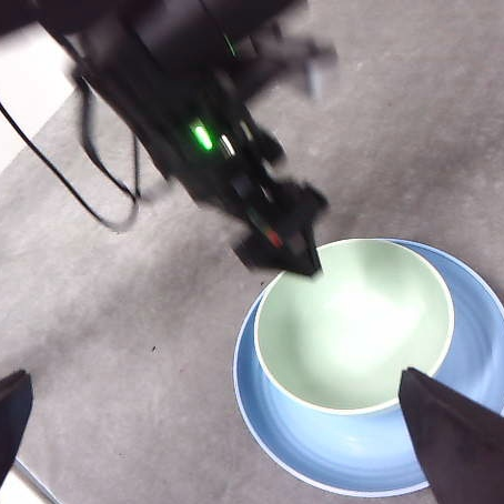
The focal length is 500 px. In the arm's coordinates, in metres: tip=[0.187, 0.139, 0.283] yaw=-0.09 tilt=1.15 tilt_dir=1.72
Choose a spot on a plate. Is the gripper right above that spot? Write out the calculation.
Plate: pixel (491, 368)
Spot straight below the gripper: below the picture
Gap right in the picture ≈ 0.080 m
Gap up in the picture ≈ 0.112 m
Picture right, in the arm's axes = (cos(yaw), sin(yaw)) = (cos(-0.09), sin(-0.09)) = (0.996, -0.090)
Picture up, in the arm's axes = (-sin(yaw), cos(yaw)) = (0.090, 0.996)
Move = gap right × picture right + gap up × picture up = 0.080 × (0.996, -0.090) + 0.112 × (0.090, 0.996) = (0.090, 0.104) m
Goal = tip + move = (0.187, 0.139) + (0.090, 0.104) = (0.277, 0.243) m
Length of the move = √(0.090² + 0.104²) = 0.138 m
Lined up (within 0.02 m)? 0.138 ≥ 0.02, so no
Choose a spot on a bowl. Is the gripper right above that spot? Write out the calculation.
Bowl: pixel (353, 324)
Spot straight below the gripper: below the picture
Gap right in the picture ≈ -0.002 m
Gap up in the picture ≈ 0.168 m
Picture right, in the arm's axes = (cos(yaw), sin(yaw)) = (cos(-0.09), sin(-0.09)) = (0.996, -0.090)
Picture up, in the arm's axes = (-sin(yaw), cos(yaw)) = (0.090, 0.996)
Move = gap right × picture right + gap up × picture up = -0.002 × (0.996, -0.090) + 0.168 × (0.090, 0.996) = (0.013, 0.168) m
Goal = tip + move = (0.187, 0.139) + (0.013, 0.168) = (0.200, 0.307) m
Length of the move = √(0.013² + 0.168²) = 0.169 m
Lined up (within 0.02 m)? 0.169 ≥ 0.02, so no
